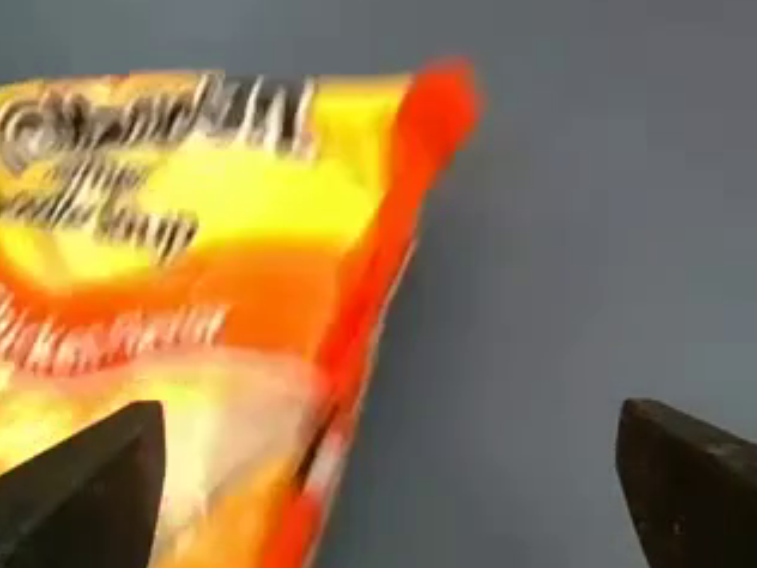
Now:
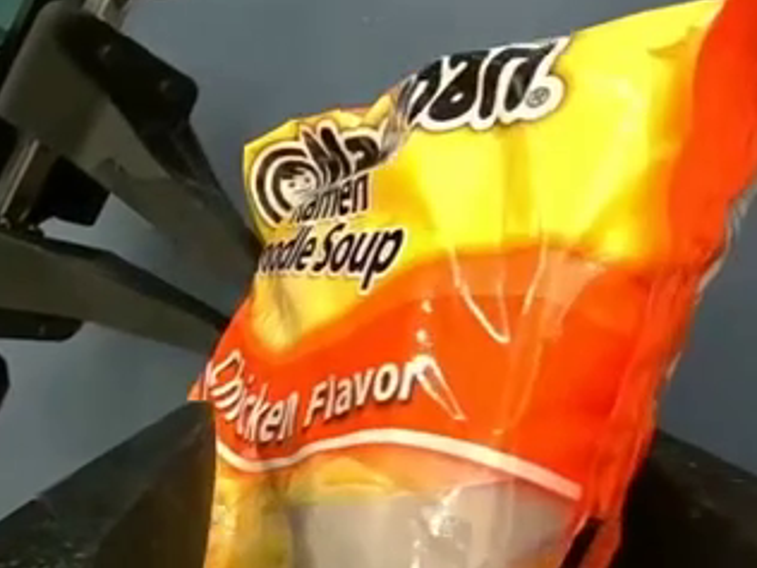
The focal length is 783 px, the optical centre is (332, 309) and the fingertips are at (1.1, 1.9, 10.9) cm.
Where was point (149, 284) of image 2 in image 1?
out of view
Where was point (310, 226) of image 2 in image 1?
[75, 187]
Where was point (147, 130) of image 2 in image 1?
out of view
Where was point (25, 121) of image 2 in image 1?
out of view
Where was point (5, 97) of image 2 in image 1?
out of view
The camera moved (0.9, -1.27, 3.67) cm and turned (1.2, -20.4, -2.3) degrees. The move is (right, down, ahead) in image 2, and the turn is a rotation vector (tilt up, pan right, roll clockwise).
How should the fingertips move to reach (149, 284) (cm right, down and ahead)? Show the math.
Same point in image 1: out of view, so can't triangulate
Depth ≈ 17.8 cm
Right of the camera = (x - centre x) · depth / focal length = (149 - 332) · 17.8 / 783 = -4.2 cm
Down from the camera = (y - centre y) · depth / focal length = (284 - 309) · 17.8 / 783 = -0.6 cm
From the fingertips = (right, down, depth) - fingertips = (-4.2, -0.6, 17.8) - (1.1, 1.9, 10.9) = (-5.3, -2.5, 6.9) cm
Would the fingertips close on that exact spot? no
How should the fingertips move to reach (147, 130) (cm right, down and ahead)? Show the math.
Same point in image 1: out of view, so can't triangulate
Depth ≈ 16.9 cm
Right of the camera = (x - centre x) · depth / focal length = (147 - 332) · 16.9 / 783 = -4.0 cm
Down from the camera = (y - centre y) · depth / focal length = (130 - 309) · 16.9 / 783 = -3.9 cm
From the fingertips = (right, down, depth) - fingertips = (-4.0, -3.9, 16.9) - (1.1, 1.9, 10.9) = (-5.1, -5.8, 6.0) cm
Would the fingertips close on that exact spot? no
